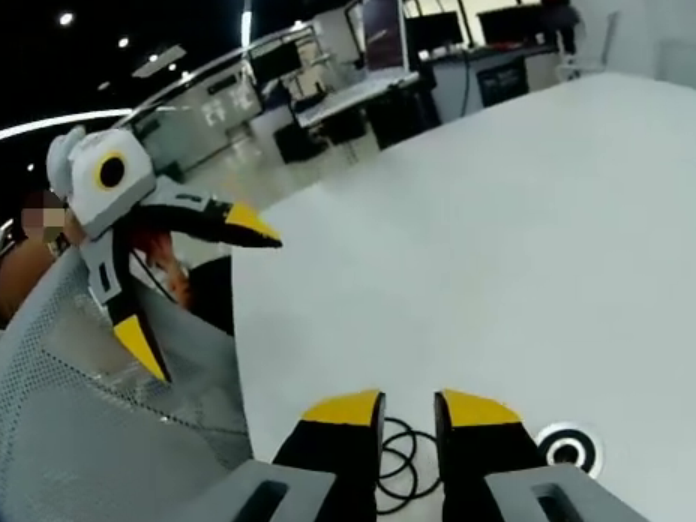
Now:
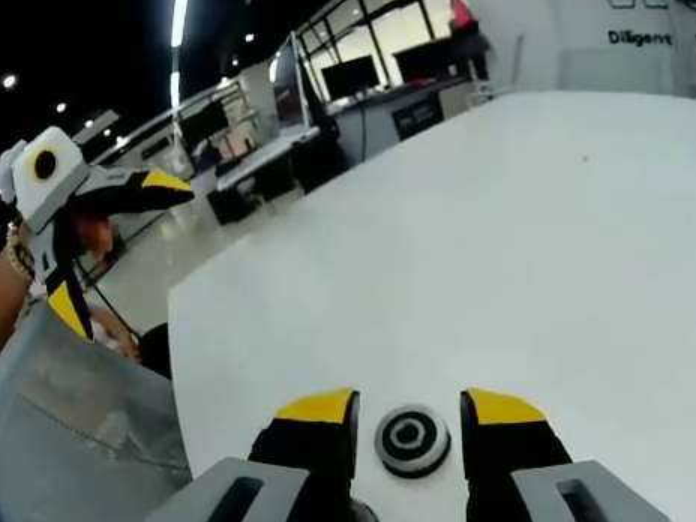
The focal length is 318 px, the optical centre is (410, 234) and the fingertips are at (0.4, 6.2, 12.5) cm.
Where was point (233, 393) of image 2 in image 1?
[296, 353]
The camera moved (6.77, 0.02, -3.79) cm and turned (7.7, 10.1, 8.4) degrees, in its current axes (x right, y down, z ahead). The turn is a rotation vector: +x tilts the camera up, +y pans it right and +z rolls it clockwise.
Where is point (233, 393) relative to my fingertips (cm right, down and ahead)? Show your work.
Match in image 1: (296, 353)
Lens distortion: too large to triangulate
Depth by eye: about 22.3 cm
Right of the camera: about -15.7 cm
Down from the camera: about 14.1 cm
From the fingertips = (right, down, depth) - fingertips = (-15.7, 14.1, 22.3) - (0.4, 6.2, 12.5) = (-16.1, 7.9, 9.8) cm
Between the fingers? no
